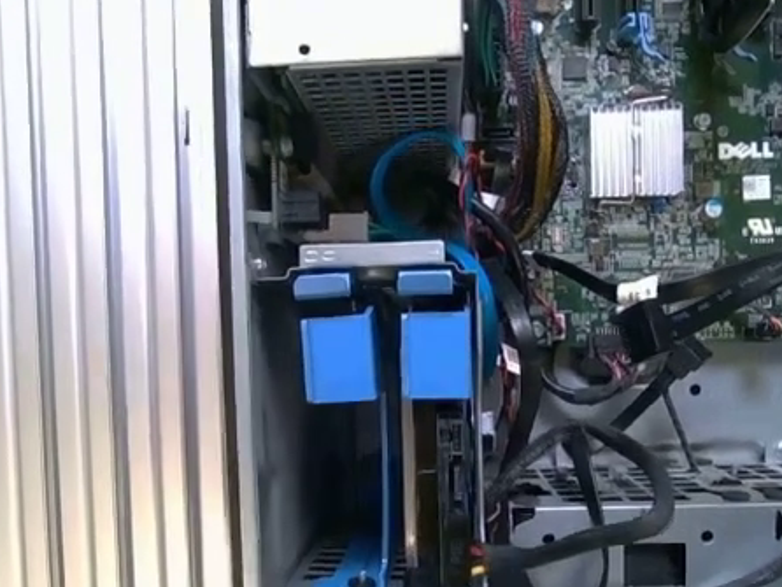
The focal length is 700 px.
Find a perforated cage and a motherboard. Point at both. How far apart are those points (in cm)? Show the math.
Perforated cage: at (367, 106), depth: about 23.0 cm
Motherboard: at (621, 27), depth: about 32.1 cm
Difference in the image plane: about 13.5 cm
Depth difference = 32.1 - 23.0 = 9.1 cm
Straight-line distance = sqrt(difference in the image plane^2 + depth difference^2) = sqrt(13.5^2 + 9.1^2) = 16.3 cm
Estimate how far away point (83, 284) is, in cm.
37.1
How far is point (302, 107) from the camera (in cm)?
22.9
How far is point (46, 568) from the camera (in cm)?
37.9
